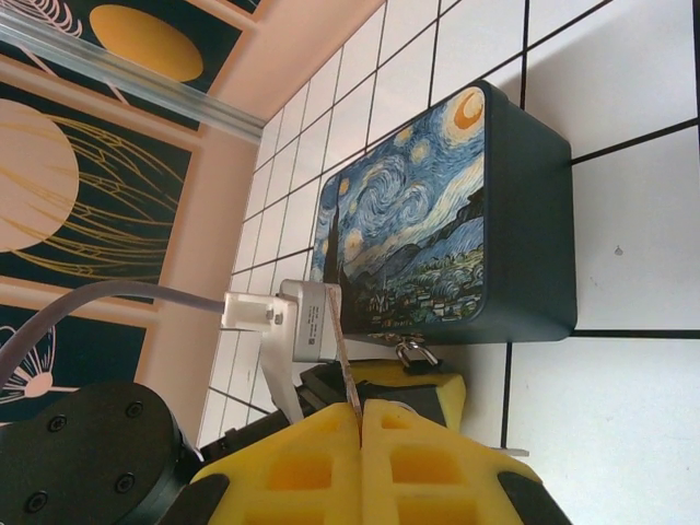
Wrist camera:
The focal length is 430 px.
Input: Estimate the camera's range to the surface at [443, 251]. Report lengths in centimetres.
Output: 21.4 centimetres
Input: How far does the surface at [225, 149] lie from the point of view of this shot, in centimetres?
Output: 87.1 centimetres
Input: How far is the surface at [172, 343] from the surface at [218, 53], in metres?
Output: 0.510 metres
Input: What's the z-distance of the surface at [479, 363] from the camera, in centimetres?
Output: 27.1 centimetres
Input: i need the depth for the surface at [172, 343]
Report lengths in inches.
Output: 30.6 inches
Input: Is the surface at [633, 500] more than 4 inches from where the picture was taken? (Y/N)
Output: Y
